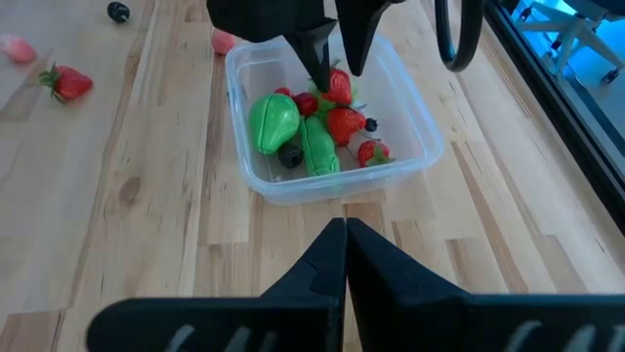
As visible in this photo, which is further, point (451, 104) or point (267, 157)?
point (451, 104)

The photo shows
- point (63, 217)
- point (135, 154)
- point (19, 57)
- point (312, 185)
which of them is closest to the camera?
point (312, 185)

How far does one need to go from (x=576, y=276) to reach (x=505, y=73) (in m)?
0.274

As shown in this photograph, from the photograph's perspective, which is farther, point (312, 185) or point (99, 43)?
point (99, 43)

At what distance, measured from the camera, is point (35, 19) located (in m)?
0.404

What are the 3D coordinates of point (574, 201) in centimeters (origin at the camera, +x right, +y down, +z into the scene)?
(27.3, 2.6, 33.4)

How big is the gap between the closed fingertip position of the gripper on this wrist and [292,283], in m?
0.049

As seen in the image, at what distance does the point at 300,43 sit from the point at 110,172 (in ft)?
0.739

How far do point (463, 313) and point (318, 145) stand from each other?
0.276 m

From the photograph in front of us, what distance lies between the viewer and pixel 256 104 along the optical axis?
311mm

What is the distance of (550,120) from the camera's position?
393 millimetres

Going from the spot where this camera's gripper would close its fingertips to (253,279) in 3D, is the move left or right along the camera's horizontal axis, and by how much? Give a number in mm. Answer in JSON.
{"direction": "left", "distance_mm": 65}

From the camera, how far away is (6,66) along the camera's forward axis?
1.178ft

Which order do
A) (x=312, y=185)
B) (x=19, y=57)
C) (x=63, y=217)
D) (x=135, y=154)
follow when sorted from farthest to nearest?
1. (x=19, y=57)
2. (x=135, y=154)
3. (x=63, y=217)
4. (x=312, y=185)

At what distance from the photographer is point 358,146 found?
13.38 inches

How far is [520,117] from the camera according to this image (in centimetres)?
39.1

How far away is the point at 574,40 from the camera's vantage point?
2135mm

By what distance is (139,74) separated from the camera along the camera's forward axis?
371 mm

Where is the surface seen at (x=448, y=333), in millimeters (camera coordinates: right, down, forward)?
(16, 19, 39)

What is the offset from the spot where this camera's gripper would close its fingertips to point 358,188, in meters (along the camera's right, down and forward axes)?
(0.028, -0.009, 0.190)

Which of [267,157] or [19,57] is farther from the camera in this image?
[19,57]

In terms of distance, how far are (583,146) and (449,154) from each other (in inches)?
6.28

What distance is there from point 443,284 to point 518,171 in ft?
1.138

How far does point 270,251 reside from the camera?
27.9cm

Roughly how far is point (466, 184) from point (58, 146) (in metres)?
0.418

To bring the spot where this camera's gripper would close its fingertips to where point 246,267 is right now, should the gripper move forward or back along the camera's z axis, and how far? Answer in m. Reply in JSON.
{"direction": "forward", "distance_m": 0.161}

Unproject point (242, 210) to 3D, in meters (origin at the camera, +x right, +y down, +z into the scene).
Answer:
(-0.070, 0.031, 0.296)
